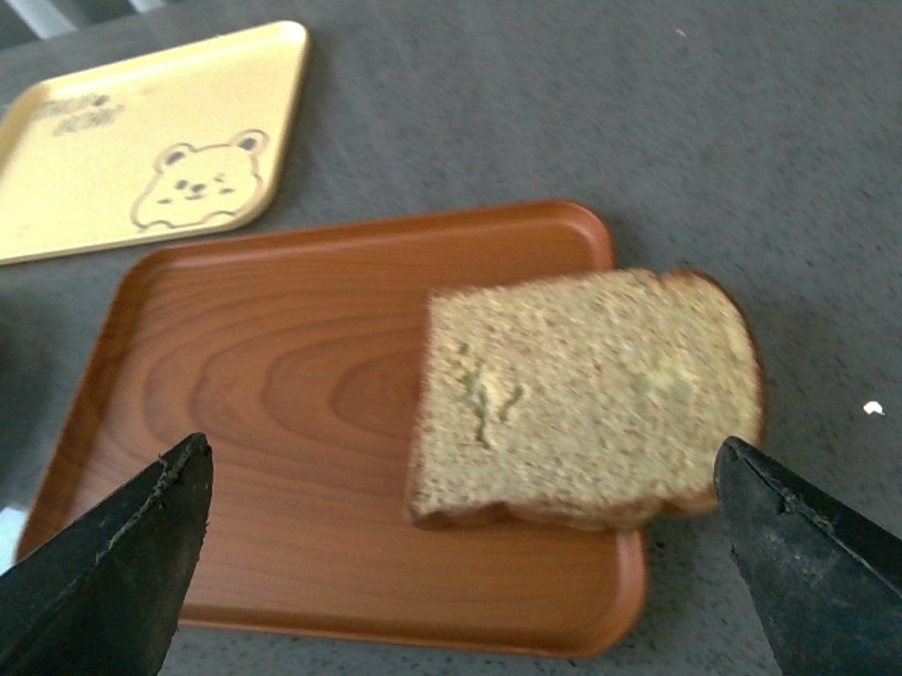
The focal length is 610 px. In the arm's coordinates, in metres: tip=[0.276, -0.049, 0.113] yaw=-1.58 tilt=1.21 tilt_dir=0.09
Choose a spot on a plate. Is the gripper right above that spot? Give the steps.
Plate: pixel (277, 344)
Going straight down, the gripper lands at: (538, 646)
Gap right in the picture ≈ -0.129 m
Gap up in the picture ≈ 0.157 m
Picture right, in the arm's axes = (cos(yaw), sin(yaw)) = (cos(-1.58), sin(-1.58)) = (-0.009, -1.000)
Picture up, in the arm's axes = (-sin(yaw), cos(yaw)) = (1.000, -0.009)
Move = gap right * picture right + gap up * picture up = -0.129 * (-0.009, -1.000) + 0.157 * (1.000, -0.009) = (0.158, 0.128) m
New position = tip + move = (0.276, -0.049) + (0.158, 0.128) = (0.434, 0.079) m
Length of the move = sqrt(0.158^2 + 0.128^2) = 0.203 m
Lined up (within 0.02 m)? 0.203 >= 0.02, so no
